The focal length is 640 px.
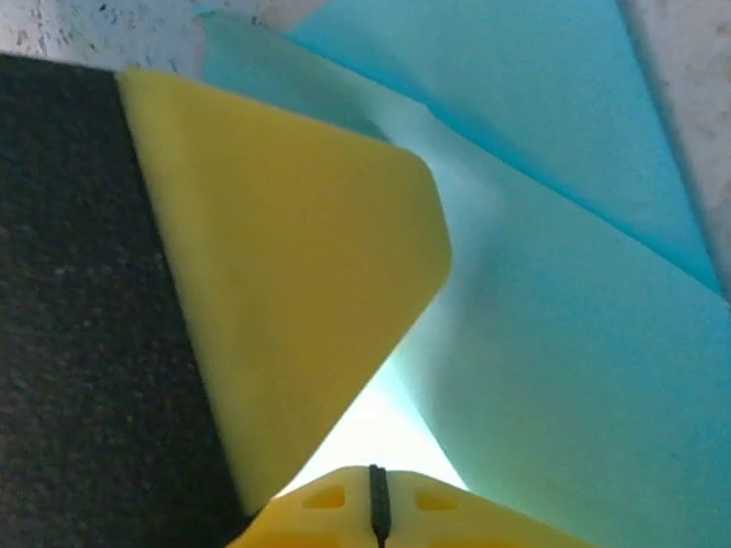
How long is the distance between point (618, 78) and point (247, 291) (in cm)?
5.0

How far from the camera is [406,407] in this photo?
0.11m

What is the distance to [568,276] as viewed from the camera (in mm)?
82

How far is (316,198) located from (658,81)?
4.1 cm

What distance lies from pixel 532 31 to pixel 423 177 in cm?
2.3

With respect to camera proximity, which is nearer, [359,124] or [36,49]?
[359,124]

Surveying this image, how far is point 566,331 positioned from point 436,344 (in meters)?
0.02

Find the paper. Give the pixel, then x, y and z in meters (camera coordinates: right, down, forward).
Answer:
(584, 362), at (0.029, 0.012, 0.084)

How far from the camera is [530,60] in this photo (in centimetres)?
7.7

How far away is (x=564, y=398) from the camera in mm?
88

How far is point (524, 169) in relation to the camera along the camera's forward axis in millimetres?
82

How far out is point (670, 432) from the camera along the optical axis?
0.08 m

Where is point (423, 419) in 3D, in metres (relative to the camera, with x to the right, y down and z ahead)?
(0.010, 0.024, 0.106)

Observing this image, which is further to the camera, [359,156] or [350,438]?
[350,438]

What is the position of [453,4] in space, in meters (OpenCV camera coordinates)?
(0.011, -0.035, 0.081)

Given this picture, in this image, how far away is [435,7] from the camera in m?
0.08

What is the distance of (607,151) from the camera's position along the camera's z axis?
0.244 feet

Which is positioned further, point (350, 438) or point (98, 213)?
point (350, 438)
